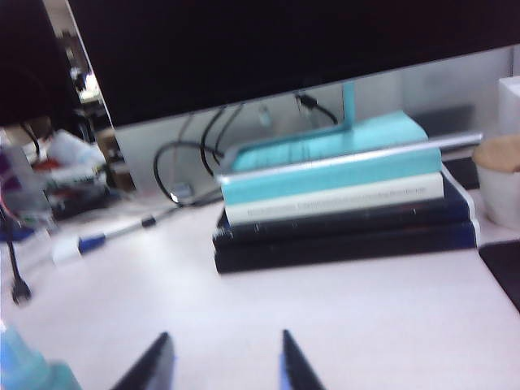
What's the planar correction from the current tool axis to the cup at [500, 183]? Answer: right: 24.7 cm / down: 10.9 cm
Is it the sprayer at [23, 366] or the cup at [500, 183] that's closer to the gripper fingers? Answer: sprayer
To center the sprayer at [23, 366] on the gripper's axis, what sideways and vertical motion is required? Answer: left: 14.6 cm / down: 13.5 cm
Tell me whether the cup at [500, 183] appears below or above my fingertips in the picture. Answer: above
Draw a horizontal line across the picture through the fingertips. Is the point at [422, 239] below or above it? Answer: above
